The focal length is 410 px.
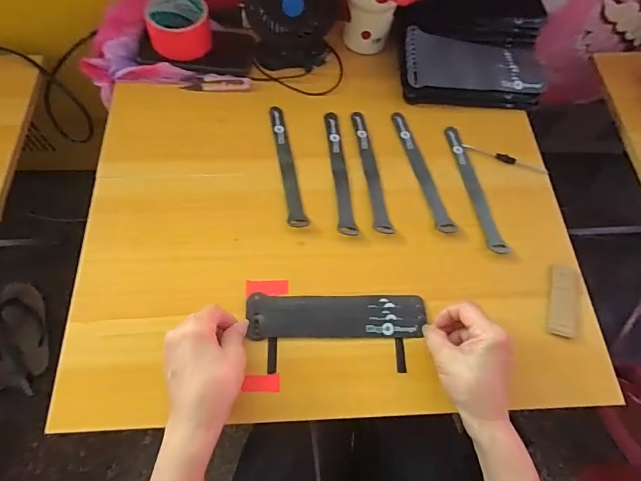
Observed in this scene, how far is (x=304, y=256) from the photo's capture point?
49.8cm

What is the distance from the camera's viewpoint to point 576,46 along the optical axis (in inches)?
29.77

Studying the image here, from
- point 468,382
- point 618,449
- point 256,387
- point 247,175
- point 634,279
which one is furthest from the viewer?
point 634,279

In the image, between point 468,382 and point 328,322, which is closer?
point 468,382

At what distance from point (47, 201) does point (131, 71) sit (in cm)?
60.6

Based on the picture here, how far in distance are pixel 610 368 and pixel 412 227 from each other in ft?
0.864

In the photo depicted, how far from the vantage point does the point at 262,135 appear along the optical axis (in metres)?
0.569

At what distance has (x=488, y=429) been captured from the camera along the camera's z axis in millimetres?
373

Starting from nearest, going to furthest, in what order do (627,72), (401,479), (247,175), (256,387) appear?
(256,387) → (401,479) → (247,175) → (627,72)

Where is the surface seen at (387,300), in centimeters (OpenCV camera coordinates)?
(7.7, 6.8, 47.4)

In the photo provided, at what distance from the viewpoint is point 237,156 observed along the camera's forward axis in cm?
55.6

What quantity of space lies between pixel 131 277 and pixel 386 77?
1.483ft

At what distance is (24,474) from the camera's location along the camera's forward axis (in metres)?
0.858

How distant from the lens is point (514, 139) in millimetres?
590

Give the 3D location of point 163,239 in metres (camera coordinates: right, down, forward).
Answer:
(-0.187, -0.001, 0.489)

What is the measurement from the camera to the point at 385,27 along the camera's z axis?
61.2cm

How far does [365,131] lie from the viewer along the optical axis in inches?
22.79

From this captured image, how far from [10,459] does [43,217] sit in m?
0.544

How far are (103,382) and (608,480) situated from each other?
3.734ft

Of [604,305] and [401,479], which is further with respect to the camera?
[604,305]

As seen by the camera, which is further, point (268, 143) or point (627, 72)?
point (627, 72)

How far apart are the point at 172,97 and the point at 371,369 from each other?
0.453 m

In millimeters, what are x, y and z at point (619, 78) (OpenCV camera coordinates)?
(482, -261, 675)
